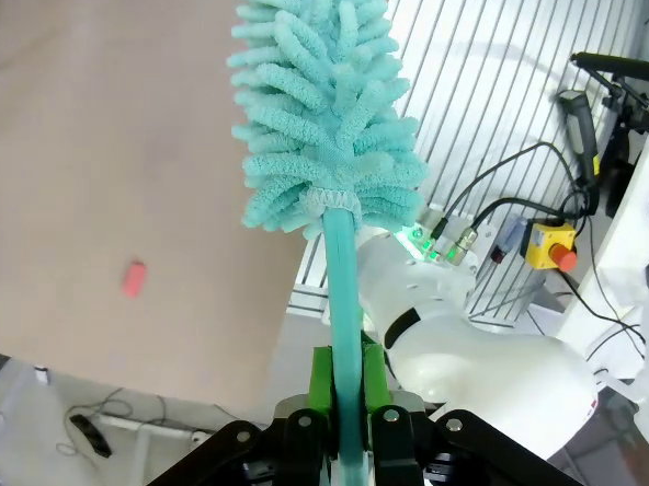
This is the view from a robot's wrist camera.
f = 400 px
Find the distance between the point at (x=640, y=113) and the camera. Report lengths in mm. 488 millimeters.
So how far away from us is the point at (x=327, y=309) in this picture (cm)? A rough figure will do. 63 centimeters.
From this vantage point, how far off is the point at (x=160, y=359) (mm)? 484 millimeters.
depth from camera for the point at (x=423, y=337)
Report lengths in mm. 414 millimeters.
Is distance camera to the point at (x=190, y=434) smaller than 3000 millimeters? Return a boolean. True
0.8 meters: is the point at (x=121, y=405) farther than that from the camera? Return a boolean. True
